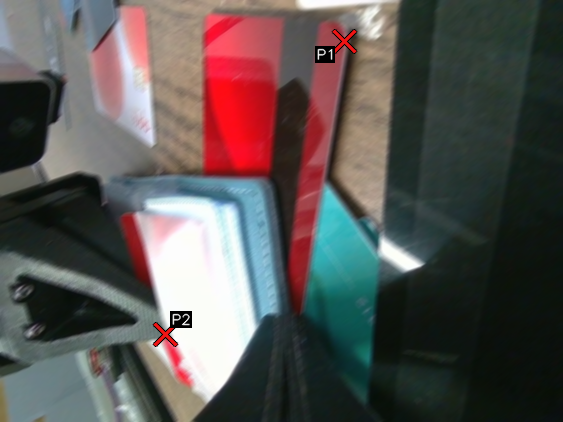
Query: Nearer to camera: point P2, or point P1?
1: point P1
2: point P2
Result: 1
